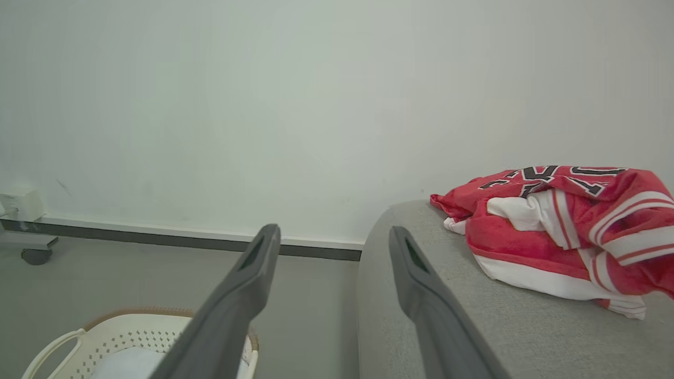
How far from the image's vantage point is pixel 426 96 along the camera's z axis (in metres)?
0.660

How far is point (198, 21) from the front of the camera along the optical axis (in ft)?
2.021

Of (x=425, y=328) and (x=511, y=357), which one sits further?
(x=511, y=357)

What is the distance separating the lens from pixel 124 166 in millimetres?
757

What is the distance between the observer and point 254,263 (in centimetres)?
8.5

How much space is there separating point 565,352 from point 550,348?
0.011 metres

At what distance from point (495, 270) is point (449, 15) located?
0.540m

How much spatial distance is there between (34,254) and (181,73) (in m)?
0.656

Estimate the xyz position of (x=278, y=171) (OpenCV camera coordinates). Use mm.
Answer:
(-155, -48, 748)

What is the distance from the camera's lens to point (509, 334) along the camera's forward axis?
237mm

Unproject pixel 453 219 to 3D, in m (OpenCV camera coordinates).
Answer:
(0.169, 0.043, 0.403)

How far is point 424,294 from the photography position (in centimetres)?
7.6

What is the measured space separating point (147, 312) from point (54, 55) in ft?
2.163

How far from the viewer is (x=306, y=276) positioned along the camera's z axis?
0.781m

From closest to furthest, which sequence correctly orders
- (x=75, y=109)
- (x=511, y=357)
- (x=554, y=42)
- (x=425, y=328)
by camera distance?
(x=425, y=328) < (x=511, y=357) < (x=554, y=42) < (x=75, y=109)

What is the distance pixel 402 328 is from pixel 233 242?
0.670m

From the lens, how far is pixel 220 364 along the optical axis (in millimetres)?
58

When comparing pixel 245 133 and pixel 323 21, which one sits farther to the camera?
pixel 245 133

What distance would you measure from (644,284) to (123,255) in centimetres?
108.1

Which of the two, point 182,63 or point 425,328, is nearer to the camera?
point 425,328

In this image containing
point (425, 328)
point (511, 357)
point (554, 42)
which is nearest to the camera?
point (425, 328)

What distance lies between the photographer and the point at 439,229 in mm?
403

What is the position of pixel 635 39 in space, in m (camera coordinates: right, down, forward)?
(0.651, -0.331, 0.584)
